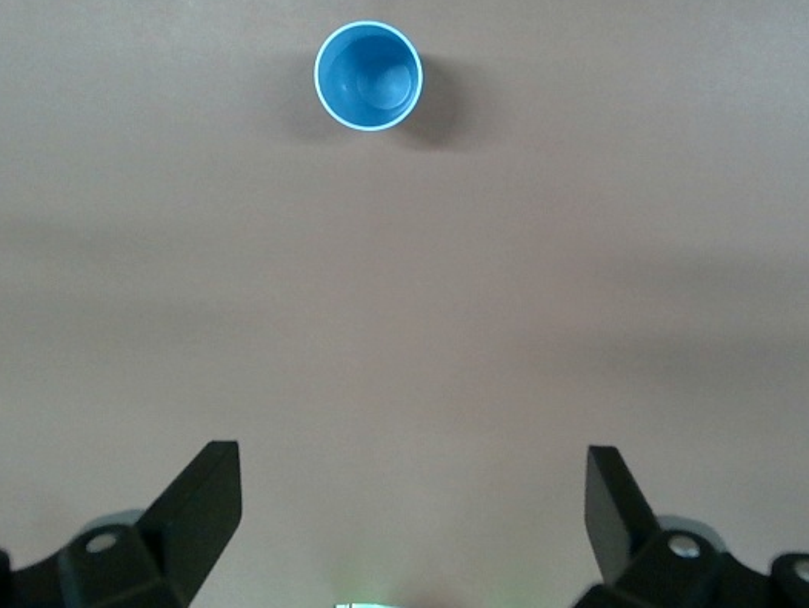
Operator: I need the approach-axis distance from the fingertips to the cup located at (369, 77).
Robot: 15.6 in
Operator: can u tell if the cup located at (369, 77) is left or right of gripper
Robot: left
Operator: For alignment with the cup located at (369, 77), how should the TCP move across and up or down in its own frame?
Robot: left by 2.5 in / up by 6.4 in
